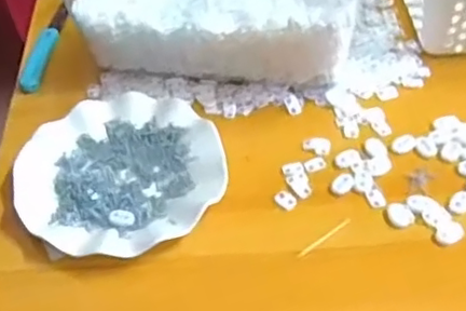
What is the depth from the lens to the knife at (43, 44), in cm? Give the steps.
Edges: (60, 6), (24, 93)
True size parallel to the image plane ≈ 10.7 cm
Size in the image = √((60 - 24)² + (93 - 6)²) = 94 px
Focal length ≈ 670 px
Depth = focal length × true size / size in the image = 670 × 10.7 / 94 = 76.3 cm
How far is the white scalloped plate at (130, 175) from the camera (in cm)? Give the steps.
Edges: (12, 175), (229, 175)
True size parallel to the image plane ≈ 19.6 cm
Size in the image = 229 - 12 = 217 px
Depth = focal length × true size / size in the image = 670 × 19.6 / 217 = 60.5 cm
